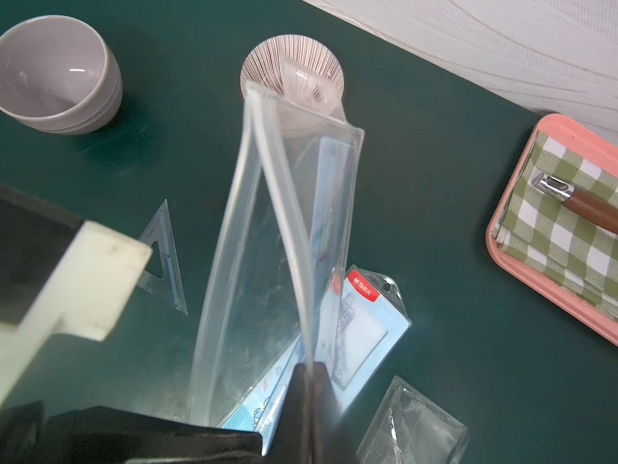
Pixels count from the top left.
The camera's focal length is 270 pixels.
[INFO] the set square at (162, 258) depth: 296 millimetres
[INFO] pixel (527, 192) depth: 331 millimetres
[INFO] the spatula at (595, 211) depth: 322 millimetres
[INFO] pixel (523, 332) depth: 309 millimetres
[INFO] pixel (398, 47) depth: 387 millimetres
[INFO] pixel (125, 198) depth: 307 millimetres
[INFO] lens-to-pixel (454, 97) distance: 373 millimetres
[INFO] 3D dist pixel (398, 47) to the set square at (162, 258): 410 millimetres
